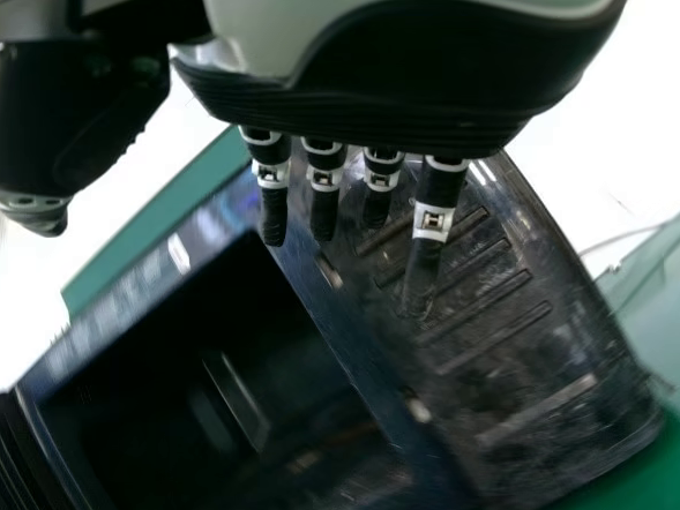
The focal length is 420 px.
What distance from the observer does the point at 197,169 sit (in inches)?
29.93

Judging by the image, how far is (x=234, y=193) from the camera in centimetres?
25.9

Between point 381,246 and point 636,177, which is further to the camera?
point 636,177

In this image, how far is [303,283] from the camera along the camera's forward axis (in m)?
0.250

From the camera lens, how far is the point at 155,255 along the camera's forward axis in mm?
279

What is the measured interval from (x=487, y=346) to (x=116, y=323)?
0.260 m

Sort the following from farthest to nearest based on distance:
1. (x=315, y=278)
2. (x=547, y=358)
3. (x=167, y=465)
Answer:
(x=167, y=465), (x=315, y=278), (x=547, y=358)

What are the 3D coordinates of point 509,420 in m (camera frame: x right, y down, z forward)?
(0.083, 0.083, 0.190)

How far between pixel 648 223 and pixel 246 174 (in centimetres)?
54.9

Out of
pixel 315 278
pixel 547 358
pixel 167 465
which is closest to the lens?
pixel 547 358

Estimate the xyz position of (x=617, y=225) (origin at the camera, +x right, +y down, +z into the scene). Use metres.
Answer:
(0.388, -0.036, 0.514)

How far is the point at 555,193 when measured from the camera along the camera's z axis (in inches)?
21.40

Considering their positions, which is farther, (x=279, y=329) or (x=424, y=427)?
(x=279, y=329)

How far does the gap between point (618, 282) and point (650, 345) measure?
21.2 cm

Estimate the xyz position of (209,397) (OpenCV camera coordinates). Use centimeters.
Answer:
(-16.7, 18.4, 51.2)

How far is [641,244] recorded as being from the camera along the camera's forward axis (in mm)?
497

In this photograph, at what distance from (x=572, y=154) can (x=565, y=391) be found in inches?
18.44

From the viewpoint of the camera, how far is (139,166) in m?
0.794

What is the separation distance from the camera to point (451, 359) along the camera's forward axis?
19.8 centimetres

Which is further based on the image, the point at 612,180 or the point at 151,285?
the point at 612,180

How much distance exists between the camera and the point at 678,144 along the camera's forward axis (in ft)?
1.579

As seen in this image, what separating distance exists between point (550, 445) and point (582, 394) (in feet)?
0.101

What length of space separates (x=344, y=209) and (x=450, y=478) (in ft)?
0.554
